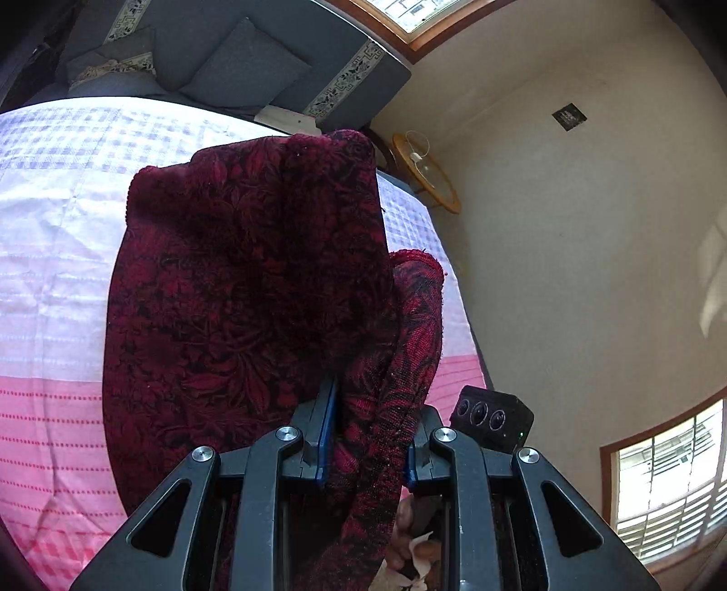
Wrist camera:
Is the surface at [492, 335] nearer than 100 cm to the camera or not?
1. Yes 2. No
2

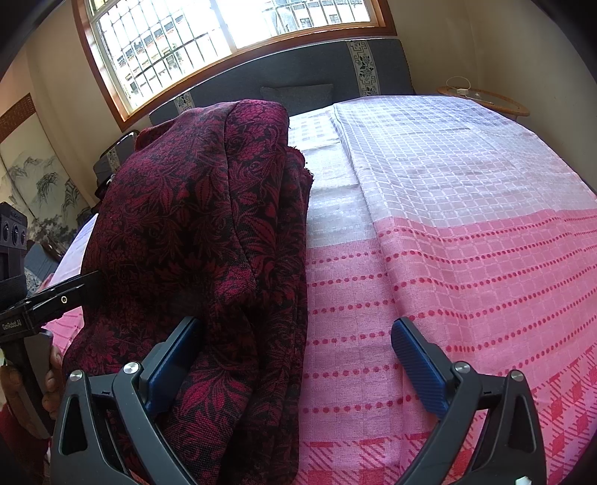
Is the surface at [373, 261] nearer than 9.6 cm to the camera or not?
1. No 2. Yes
1

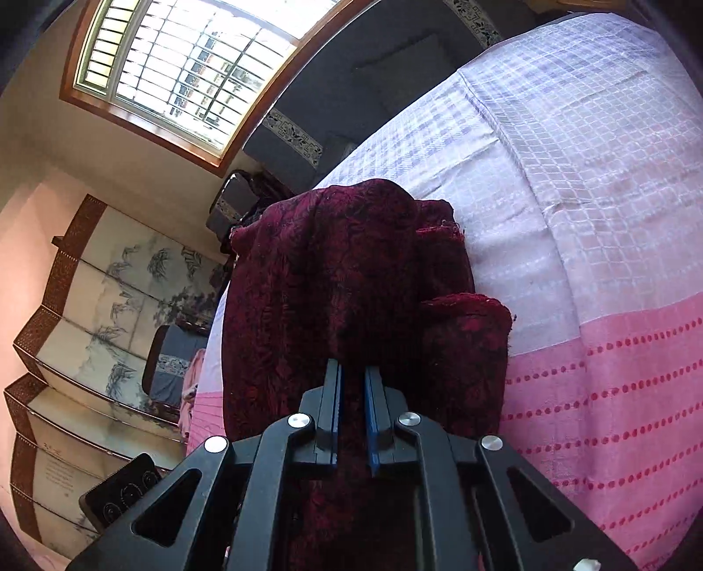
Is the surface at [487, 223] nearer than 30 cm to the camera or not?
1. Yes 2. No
1

